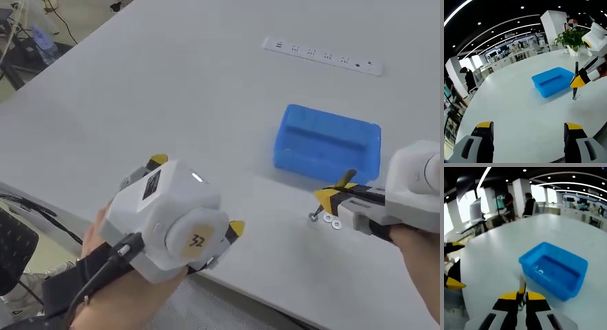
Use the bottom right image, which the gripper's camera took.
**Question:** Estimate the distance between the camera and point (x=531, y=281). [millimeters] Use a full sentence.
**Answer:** The distance between the camera and point (x=531, y=281) comes out to 201 mm.

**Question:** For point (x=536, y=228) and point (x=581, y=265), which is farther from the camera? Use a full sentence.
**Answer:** Checking point (x=536, y=228) against point (x=581, y=265), the farther from the camera turns out to be point (x=536, y=228).

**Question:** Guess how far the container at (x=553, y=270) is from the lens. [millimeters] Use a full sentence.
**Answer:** The camera is separated from the container at (x=553, y=270) by 223 mm.

